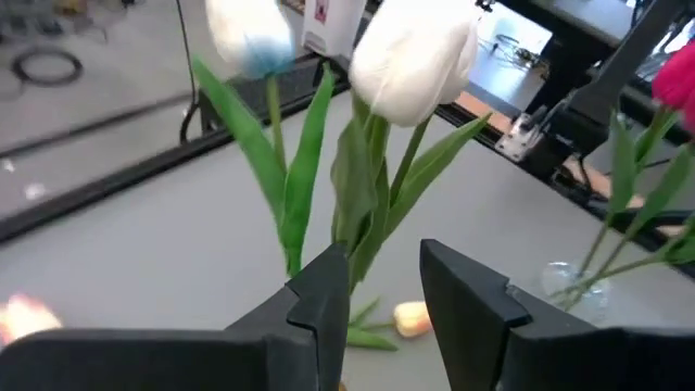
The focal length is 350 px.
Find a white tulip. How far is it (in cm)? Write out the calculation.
Pixel: (250, 26)
Edges: (213, 39), (293, 39)
Apparent size = 293 - 213 = 80 px
Real size ~ 3.6 cm
Depth = focal length * real size / apparent size = 350 * 3.6 / 80 = 15.8 cm
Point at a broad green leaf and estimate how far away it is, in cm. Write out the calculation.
Pixel: (244, 128)
Edges: (237, 141), (262, 127)
Apparent size = sqrt((262 - 237)**2 + (141 - 127)**2) = 29 px
Real size ~ 1.4 cm
Depth = focal length * real size / apparent size = 350 * 1.4 / 29 = 16.9 cm
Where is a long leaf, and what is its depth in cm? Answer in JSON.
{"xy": [428, 166], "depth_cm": 15.6}
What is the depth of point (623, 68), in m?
0.52
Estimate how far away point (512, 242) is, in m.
0.49
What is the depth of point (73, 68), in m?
1.74
